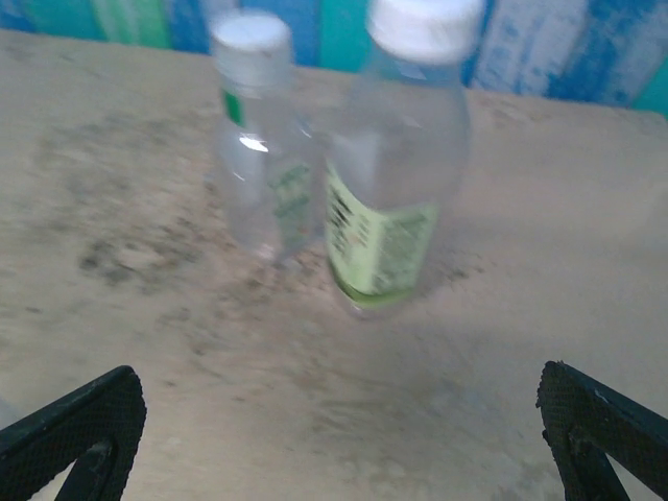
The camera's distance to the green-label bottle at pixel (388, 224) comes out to 7.8 inches.
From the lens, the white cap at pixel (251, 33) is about 7.9 inches away.
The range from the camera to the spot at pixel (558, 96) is 19.2 inches.
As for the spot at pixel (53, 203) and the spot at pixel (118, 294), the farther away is the spot at pixel (53, 203).
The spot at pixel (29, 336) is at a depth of 10.6 inches.
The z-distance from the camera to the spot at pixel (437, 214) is 8.1 inches.
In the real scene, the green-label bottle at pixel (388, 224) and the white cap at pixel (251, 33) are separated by 4.6 inches, point to point.
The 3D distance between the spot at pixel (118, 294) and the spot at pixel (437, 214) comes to 9.0 inches.
